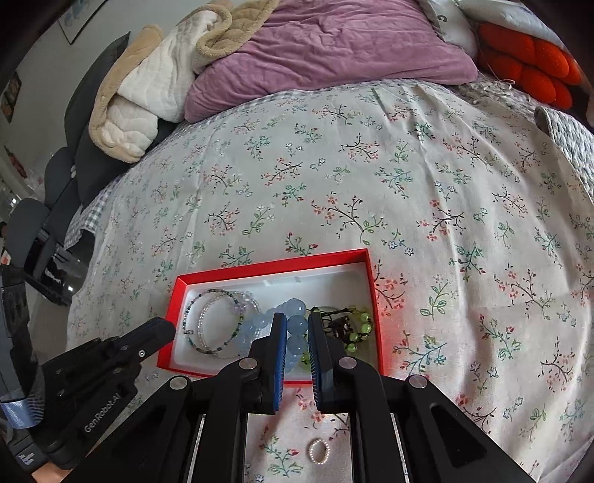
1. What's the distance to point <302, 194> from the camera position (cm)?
Around 27.5cm.
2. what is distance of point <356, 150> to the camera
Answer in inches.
Somewhere near 11.2in.
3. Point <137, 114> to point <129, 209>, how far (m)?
Somewhere around 0.333m.
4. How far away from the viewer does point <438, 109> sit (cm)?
25.2cm from the camera.
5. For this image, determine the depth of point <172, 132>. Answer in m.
About 0.621m.
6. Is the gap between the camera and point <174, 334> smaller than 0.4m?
yes
